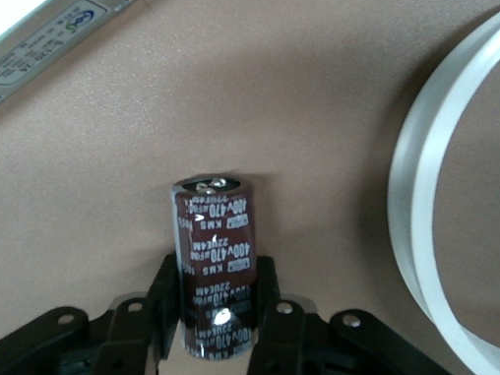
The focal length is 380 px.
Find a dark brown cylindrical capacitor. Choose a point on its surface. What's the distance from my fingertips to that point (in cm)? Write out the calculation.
Where the fingertips would meet: at (218, 291), depth: about 16.4 cm
Dark brown cylindrical capacitor: at (212, 266), depth: about 13.1 cm
Ahead = object depth - fingertip depth = 13.1 - 16.4 = -3.3 cm
Right of the fingertips: about 0.0 cm
Down from the fingertips: about -2.1 cm
Distance = sqrt(ahead^2 + right^2 + down^2) = sqrt((-3.3)^2 + 0.0^2 + (-2.1)^2) = 3.9 cm
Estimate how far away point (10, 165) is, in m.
0.156
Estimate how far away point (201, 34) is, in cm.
14.6
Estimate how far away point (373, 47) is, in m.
0.143
